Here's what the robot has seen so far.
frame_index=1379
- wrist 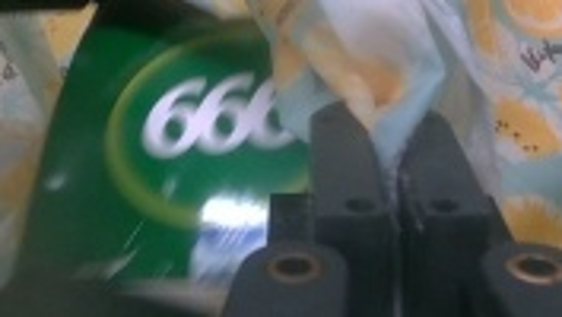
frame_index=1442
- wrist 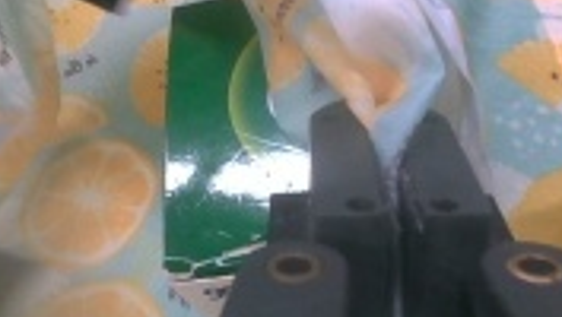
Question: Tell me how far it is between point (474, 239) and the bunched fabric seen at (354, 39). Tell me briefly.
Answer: Measured in 3D, the distance from point (474, 239) to the bunched fabric seen at (354, 39) is 1.4 inches.

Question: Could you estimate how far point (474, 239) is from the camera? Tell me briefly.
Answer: Looking through the camera, point (474, 239) is about 3.0 inches away.

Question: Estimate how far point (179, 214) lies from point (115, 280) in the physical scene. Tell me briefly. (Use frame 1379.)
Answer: Measured point to point, point (115, 280) and point (179, 214) are 0.7 inches apart.

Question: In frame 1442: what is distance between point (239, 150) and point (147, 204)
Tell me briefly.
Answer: distance from point (239, 150) to point (147, 204) is roughly 3.8 inches

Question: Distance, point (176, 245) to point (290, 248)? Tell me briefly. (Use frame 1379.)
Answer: The straight-line distance between point (176, 245) and point (290, 248) is 2.9 inches.

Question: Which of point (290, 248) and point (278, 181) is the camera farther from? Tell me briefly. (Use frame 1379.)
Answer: Comparing point (278, 181) and point (290, 248), the more distant object is point (278, 181).

